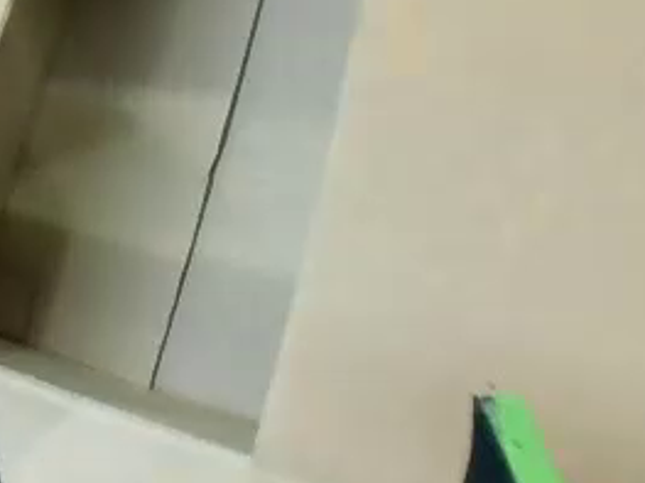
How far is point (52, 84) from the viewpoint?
0.466m

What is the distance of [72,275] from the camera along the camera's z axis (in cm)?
43.6

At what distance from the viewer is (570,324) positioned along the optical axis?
0.245 metres

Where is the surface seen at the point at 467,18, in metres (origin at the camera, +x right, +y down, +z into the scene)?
(0.045, -0.066, 0.259)

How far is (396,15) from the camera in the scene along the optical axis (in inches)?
10.24

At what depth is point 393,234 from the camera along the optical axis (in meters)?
0.250

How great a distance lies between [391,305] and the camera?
247 mm

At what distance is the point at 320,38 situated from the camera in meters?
0.420

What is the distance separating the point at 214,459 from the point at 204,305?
0.131 metres

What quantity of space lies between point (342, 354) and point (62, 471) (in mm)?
123

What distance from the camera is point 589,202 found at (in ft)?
0.819

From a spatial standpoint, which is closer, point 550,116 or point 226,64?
point 550,116

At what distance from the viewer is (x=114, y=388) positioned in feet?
1.215

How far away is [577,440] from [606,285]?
0.044m

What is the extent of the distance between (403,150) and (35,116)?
0.281 meters

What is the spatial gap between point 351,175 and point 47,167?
255mm

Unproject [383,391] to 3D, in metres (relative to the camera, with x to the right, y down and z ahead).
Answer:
(0.017, 0.041, 0.244)

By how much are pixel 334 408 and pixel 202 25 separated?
0.854 feet

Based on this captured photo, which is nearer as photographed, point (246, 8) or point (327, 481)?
point (327, 481)

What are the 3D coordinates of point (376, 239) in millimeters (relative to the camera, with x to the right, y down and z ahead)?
(15, -1, 250)
